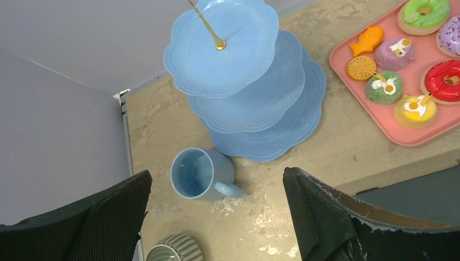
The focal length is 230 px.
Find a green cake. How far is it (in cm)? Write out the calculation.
Location: (384, 93)
Endpoints: (384, 71), (384, 104)
Size in the image = 104 - 71 = 33 px
Actual size: about 5.4 cm
Distance from the camera = focal length * actual size / size in the image = 230 * 5.4 / 33 = 37.6 cm
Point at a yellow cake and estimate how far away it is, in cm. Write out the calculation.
Location: (414, 115)
Endpoints: (414, 128), (415, 96)
Size in the image = sqrt((415 - 414)^2 + (128 - 96)^2) = 32 px
Actual size: about 5.0 cm
Distance from the camera = focal length * actual size / size in the image = 230 * 5.0 / 32 = 35.9 cm
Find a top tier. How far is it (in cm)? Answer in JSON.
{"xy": [211, 72], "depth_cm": 29.7}
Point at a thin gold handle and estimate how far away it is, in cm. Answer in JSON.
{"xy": [221, 43], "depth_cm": 29.8}
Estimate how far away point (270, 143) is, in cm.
45.0
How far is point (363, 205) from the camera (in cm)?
8.6
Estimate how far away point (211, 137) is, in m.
0.50
